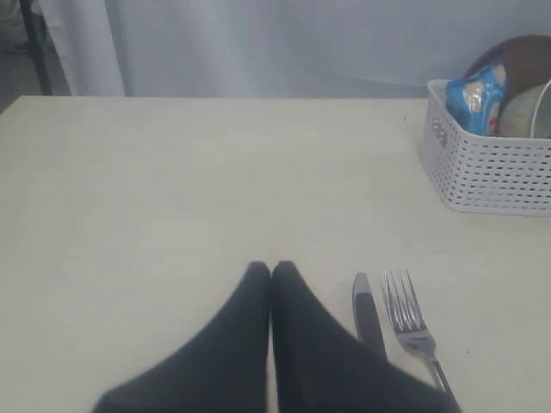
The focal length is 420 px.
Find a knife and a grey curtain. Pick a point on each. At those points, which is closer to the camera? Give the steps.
Knife: pixel (368, 315), depth ≈ 31.5 cm
Grey curtain: pixel (300, 42), depth ≈ 74.7 cm
Compare the depths: 31.5 < 74.7
Closer to the camera: knife
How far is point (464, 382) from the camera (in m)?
0.288
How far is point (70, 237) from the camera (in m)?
0.397
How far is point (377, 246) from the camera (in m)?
0.397
